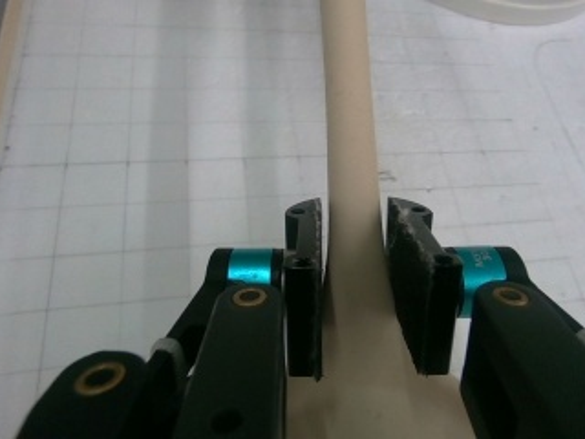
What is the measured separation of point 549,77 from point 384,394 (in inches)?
8.97

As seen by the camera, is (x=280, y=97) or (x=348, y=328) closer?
(x=348, y=328)

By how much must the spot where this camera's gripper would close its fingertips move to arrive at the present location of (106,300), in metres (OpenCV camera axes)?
(-0.081, 0.021, 0.033)

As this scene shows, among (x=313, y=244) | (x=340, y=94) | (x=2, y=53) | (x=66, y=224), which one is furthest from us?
(x=2, y=53)

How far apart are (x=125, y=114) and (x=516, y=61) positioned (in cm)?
21.7

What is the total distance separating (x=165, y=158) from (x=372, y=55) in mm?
123

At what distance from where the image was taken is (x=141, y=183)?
6.49 inches

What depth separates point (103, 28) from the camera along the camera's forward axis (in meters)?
0.196

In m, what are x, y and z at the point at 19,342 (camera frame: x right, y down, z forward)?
(-0.091, 0.041, 0.136)

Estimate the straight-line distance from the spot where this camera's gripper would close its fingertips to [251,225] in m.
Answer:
0.060

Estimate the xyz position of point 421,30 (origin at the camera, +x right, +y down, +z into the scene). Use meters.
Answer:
(0.075, -0.111, 0.227)

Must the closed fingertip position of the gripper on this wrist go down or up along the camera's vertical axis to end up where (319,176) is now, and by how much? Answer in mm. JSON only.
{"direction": "up", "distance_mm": 28}

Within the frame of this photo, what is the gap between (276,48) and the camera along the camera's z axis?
0.205 metres

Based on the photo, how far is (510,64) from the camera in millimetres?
225

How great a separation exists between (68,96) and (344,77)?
0.415 feet

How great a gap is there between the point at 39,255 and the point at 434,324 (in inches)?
5.52

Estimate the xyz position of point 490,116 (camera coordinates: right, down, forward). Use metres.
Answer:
(0.106, -0.055, 0.206)

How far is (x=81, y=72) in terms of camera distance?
7.26 inches

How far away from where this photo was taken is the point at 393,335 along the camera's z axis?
0.295ft

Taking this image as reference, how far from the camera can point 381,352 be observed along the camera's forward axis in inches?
3.47

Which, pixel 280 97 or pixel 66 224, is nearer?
pixel 66 224

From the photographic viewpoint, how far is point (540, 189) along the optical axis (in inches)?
7.46

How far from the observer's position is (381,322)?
91 mm

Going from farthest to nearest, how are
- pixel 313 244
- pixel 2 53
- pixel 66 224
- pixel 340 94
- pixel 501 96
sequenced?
pixel 501 96 → pixel 2 53 → pixel 66 224 → pixel 340 94 → pixel 313 244

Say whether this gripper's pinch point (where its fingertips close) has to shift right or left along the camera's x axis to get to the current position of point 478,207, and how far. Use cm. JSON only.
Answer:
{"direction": "right", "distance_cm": 7.2}

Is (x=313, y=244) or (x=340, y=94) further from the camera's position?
(x=340, y=94)

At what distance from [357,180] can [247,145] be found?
0.084 meters
